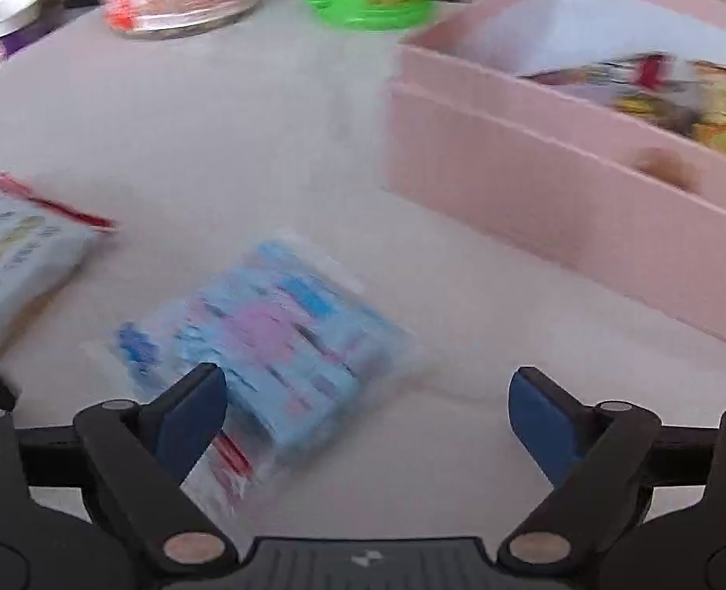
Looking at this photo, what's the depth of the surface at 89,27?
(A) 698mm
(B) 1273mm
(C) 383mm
C
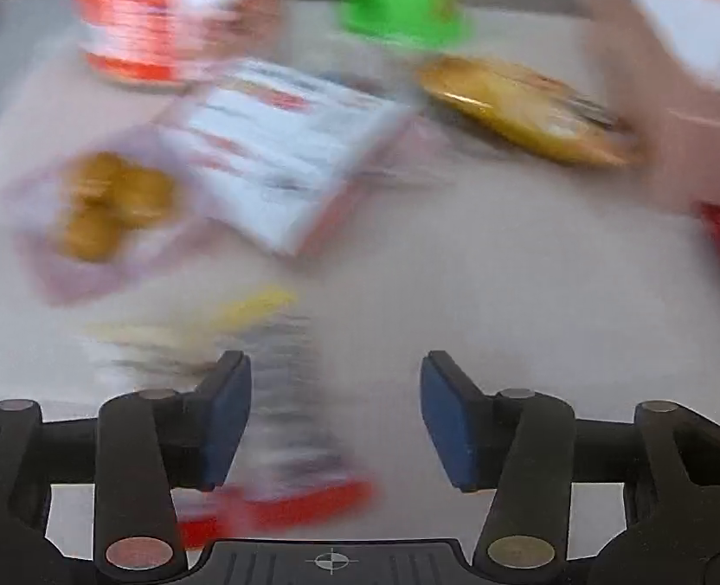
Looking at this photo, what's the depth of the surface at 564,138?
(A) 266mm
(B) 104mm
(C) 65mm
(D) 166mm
A
